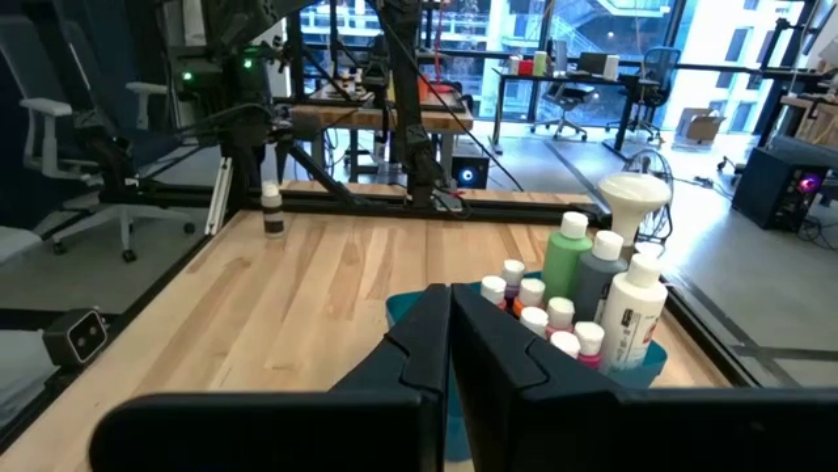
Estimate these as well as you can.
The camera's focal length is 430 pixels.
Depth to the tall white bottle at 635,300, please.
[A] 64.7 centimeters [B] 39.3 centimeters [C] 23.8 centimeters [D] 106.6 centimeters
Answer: B
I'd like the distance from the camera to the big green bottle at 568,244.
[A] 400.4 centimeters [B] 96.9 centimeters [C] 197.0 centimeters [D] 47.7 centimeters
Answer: D
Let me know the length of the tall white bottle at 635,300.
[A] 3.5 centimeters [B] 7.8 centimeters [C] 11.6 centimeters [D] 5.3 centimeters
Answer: C
